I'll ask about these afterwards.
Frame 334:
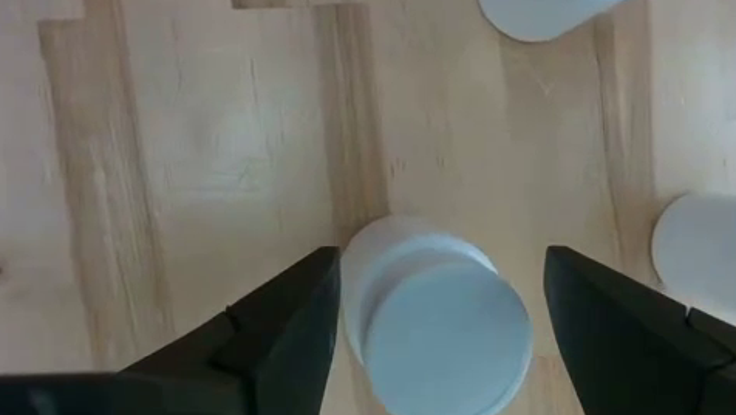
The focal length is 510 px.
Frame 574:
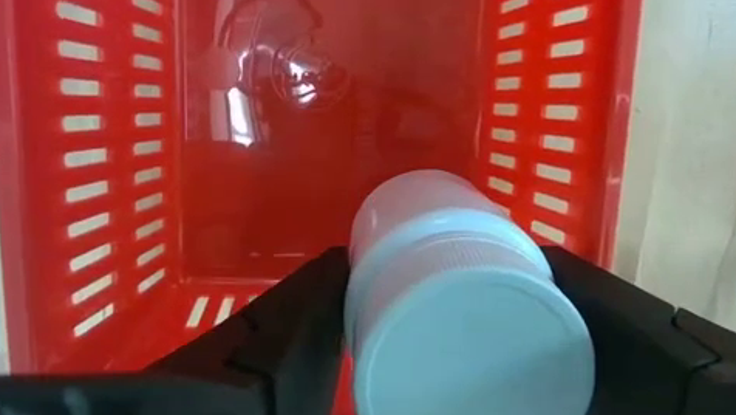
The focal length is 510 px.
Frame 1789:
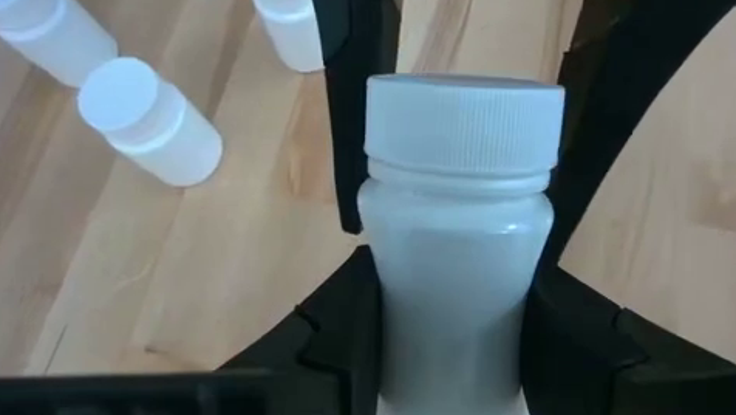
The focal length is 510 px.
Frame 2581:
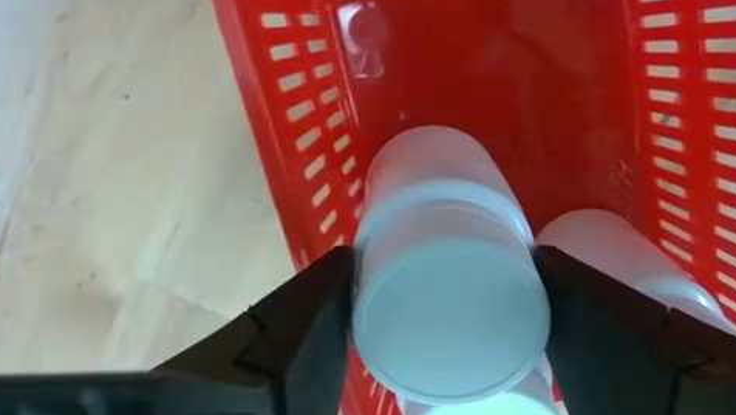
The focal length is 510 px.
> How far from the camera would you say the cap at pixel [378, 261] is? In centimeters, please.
Roughly 9.3 centimetres from the viewpoint.
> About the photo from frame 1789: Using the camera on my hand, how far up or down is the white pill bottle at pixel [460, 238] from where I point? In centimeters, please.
2.1 centimetres up.
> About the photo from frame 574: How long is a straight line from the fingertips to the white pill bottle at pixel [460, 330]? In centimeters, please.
Approximately 4.2 centimetres.
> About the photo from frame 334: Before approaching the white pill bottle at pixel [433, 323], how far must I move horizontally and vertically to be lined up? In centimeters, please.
Go 0.5 centimetres to the left and 0.2 centimetres down.
